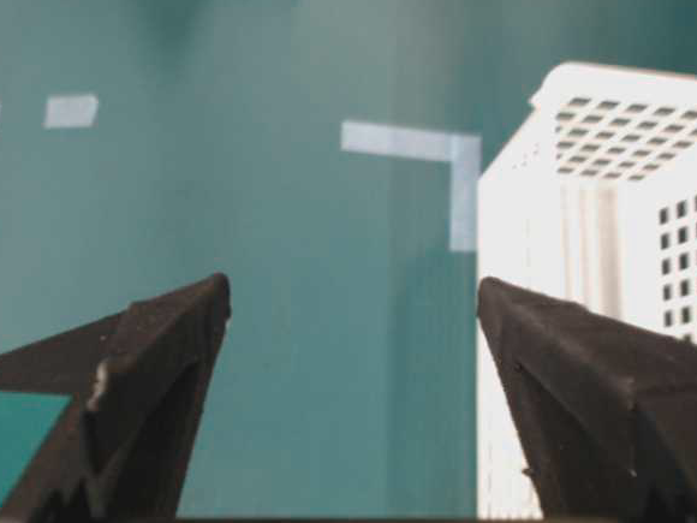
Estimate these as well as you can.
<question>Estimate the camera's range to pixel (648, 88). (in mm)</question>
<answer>380</answer>
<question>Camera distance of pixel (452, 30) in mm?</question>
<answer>497</answer>
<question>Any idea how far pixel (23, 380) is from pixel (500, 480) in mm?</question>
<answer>352</answer>
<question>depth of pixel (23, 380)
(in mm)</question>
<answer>89</answer>
